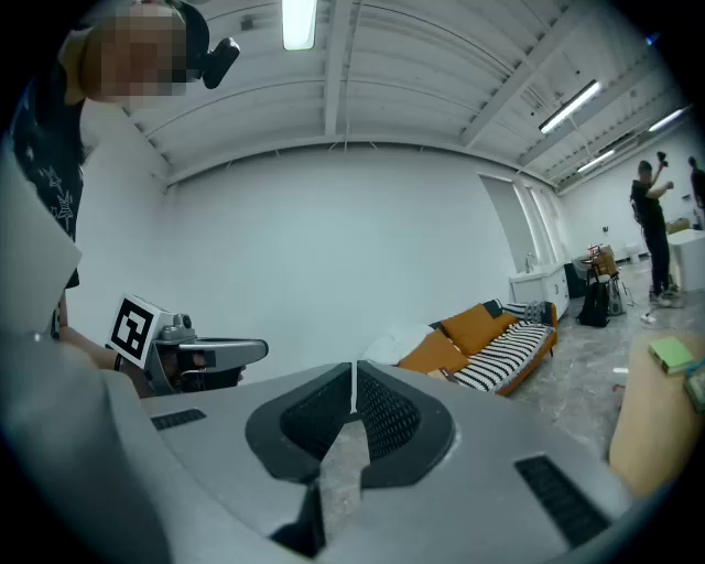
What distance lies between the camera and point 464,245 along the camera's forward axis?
1616mm

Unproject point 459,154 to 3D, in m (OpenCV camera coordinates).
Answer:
(1.625, -1.932, 1.935)

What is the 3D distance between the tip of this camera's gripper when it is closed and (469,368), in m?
1.250

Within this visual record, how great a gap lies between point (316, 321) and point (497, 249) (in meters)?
2.270

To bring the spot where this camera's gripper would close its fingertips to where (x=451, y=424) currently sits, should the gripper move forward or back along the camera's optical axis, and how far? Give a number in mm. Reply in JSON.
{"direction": "back", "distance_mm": 60}

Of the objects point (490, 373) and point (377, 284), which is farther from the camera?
point (377, 284)

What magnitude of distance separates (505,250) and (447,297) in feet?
4.123

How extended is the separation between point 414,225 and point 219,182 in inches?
82.29

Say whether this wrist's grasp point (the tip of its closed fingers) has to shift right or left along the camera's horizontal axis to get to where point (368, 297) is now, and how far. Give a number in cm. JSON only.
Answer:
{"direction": "right", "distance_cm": 12.7}

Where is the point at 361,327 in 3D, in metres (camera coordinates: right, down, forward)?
(0.064, 0.380, 1.309)

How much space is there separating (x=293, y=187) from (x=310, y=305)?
44.09 inches

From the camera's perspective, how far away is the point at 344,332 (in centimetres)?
128.3

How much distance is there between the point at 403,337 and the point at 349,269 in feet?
2.265

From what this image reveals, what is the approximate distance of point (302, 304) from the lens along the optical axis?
1.271 m

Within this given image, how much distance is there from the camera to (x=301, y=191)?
56.25 inches

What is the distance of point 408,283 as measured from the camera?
143.3 cm

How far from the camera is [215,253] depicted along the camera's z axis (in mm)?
1215

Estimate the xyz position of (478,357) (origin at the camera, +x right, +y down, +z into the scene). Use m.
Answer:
(0.942, 0.581, 1.020)

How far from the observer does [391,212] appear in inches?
60.28

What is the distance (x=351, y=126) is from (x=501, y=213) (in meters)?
2.533

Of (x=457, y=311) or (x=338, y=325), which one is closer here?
(x=338, y=325)

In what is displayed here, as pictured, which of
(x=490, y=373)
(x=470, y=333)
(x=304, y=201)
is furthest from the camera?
(x=304, y=201)

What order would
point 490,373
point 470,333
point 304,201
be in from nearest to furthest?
point 490,373 → point 470,333 → point 304,201

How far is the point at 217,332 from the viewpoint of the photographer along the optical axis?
1117 mm

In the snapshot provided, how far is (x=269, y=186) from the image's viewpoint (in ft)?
4.562

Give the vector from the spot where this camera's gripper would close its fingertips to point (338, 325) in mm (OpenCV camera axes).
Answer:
(-113, 302, 1179)

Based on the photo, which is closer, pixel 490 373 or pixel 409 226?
pixel 490 373
